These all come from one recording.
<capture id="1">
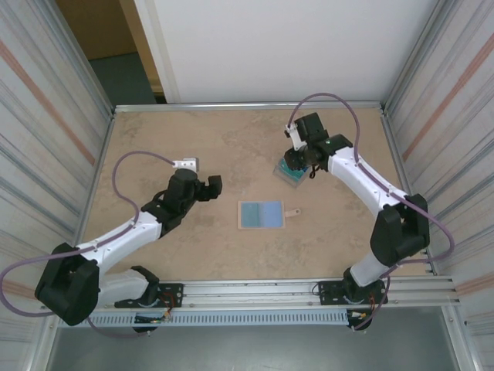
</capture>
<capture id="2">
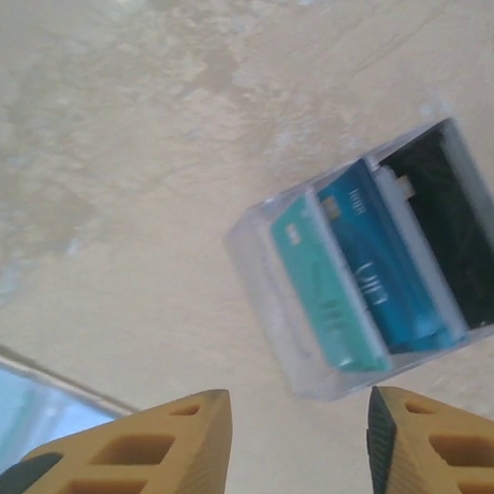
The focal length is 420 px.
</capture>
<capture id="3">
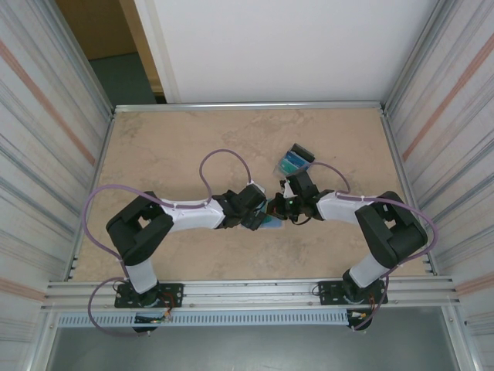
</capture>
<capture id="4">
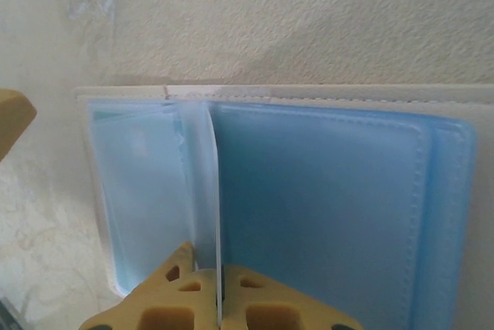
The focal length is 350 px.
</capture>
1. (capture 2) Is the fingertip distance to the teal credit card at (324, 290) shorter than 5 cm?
No.
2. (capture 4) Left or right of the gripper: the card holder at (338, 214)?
Right.
